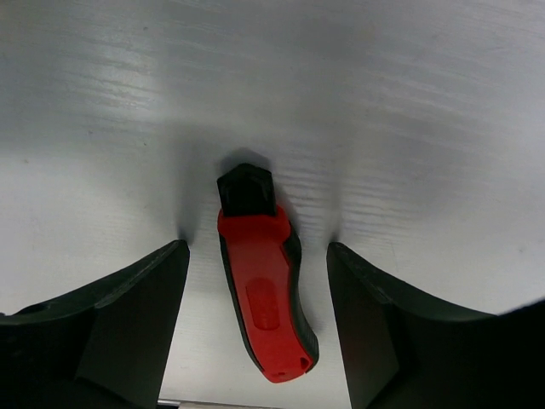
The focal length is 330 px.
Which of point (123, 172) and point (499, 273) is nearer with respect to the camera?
point (123, 172)

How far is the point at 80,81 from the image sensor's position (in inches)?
3.80

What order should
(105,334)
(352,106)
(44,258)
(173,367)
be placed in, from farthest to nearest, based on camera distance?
1. (173,367)
2. (44,258)
3. (352,106)
4. (105,334)

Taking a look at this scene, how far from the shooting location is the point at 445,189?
12.4 centimetres

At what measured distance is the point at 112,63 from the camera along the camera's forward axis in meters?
0.09

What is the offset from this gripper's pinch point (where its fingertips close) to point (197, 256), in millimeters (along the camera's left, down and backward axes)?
(28, 5, -6)

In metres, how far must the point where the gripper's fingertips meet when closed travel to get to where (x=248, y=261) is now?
0.02

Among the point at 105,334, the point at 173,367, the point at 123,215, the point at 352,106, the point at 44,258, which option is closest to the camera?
the point at 105,334

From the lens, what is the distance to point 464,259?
0.507 ft

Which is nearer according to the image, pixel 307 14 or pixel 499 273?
pixel 307 14

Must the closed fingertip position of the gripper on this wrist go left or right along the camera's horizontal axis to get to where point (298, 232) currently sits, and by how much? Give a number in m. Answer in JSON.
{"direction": "right", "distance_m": 0.018}

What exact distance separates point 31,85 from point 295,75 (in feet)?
0.26

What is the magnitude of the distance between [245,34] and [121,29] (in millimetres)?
33

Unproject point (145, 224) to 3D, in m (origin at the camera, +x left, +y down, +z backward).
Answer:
(0.052, 0.006, -0.139)

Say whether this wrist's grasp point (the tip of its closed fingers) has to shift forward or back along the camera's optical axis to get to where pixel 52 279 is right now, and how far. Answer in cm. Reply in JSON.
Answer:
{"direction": "forward", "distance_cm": 2.0}

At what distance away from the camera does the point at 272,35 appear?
0.09 meters

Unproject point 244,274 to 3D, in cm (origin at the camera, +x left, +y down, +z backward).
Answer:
(1.0, 2.6, -13.5)

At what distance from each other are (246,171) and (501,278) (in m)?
0.14

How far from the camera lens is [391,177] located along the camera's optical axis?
0.396 feet

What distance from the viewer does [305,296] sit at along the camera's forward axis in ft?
0.58

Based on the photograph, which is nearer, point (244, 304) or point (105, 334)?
point (105, 334)

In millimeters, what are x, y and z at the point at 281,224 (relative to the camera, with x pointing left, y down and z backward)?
(-5, 5, -124)

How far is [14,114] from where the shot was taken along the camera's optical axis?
4.10 inches

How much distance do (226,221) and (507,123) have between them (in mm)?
98

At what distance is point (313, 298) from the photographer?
0.18 metres

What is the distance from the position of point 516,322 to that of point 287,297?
0.11 metres

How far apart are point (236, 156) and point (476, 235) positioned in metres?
0.11
